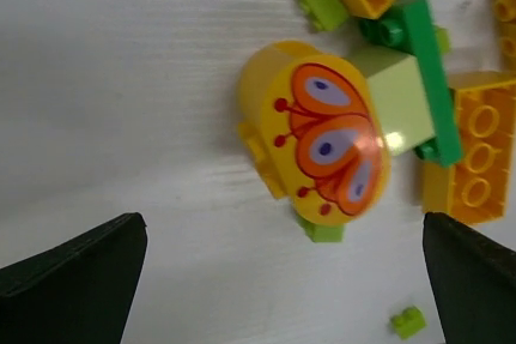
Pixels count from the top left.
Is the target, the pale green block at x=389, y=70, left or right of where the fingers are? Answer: To bring the tool in line with the pale green block at x=389, y=70, nudge it right.
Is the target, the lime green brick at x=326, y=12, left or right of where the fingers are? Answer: To bring the tool in line with the lime green brick at x=326, y=12, nudge it right.
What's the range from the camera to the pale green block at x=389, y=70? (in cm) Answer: The image puts the pale green block at x=389, y=70 at a depth of 15.4 cm.
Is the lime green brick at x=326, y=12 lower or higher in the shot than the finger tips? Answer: In the shot, the lime green brick at x=326, y=12 appears higher than the finger tips.
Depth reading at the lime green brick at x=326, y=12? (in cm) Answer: By my estimate, the lime green brick at x=326, y=12 is 16.4 cm from the camera.
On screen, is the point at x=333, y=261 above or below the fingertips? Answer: The point at x=333, y=261 appears below the fingertips in the 2D image.
